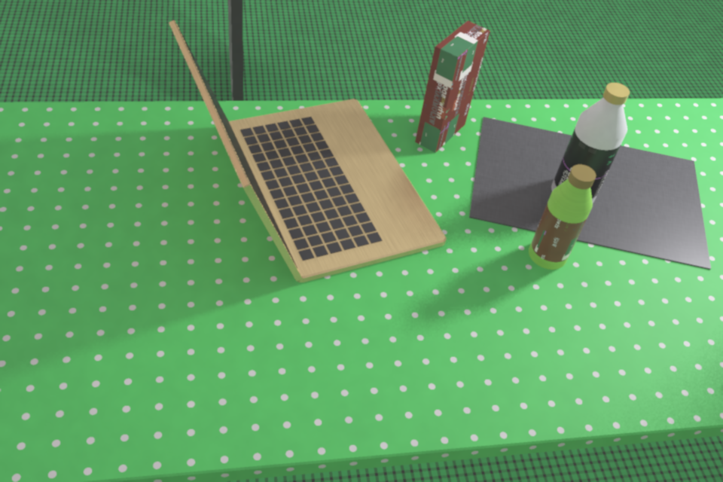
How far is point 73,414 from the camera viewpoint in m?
0.806

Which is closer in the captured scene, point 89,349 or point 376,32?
point 89,349

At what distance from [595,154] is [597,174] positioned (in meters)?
0.037

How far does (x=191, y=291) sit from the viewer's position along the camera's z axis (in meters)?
0.929

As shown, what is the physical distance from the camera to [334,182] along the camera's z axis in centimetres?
106.4

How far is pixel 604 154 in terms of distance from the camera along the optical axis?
1.023 m

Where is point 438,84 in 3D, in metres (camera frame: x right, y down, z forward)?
(0.108, -0.218, 1.069)

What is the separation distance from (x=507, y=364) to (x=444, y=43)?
44.0 cm

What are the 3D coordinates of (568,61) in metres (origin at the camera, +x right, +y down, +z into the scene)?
(0.771, -0.668, 2.847)

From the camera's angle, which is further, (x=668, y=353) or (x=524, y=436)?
(x=668, y=353)

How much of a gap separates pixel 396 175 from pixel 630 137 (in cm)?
41.1

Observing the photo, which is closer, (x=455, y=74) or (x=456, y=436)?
(x=456, y=436)

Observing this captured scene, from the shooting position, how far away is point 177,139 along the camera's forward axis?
3.633 feet

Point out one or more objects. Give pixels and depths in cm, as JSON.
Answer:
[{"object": "laptop", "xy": [322, 184], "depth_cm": 106.1}]

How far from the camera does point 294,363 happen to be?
877mm

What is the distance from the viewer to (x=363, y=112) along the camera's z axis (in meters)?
1.176

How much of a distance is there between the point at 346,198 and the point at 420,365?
0.886ft

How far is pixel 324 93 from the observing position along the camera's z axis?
2.559 m
